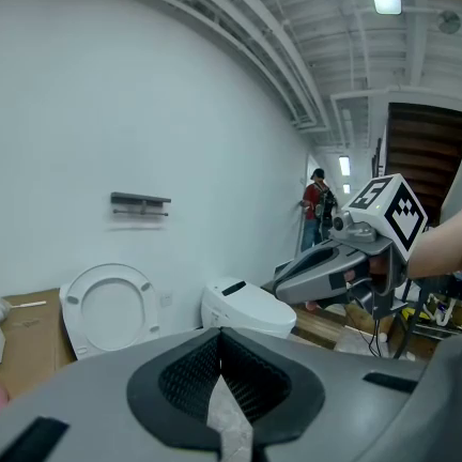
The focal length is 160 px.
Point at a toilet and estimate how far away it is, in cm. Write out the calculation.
Pixel: (232, 303)
Opposite edges: (203, 300), (294, 312)
Size in the image = sqrt((294 - 203)**2 + (312 - 300)**2) = 92 px
Actual size ~ 63.8 cm
Depth = focal length * actual size / size in the image = 160 * 63.8 / 92 = 111.0 cm
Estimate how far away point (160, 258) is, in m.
0.956
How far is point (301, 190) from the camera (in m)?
2.576
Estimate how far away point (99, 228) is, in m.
0.677
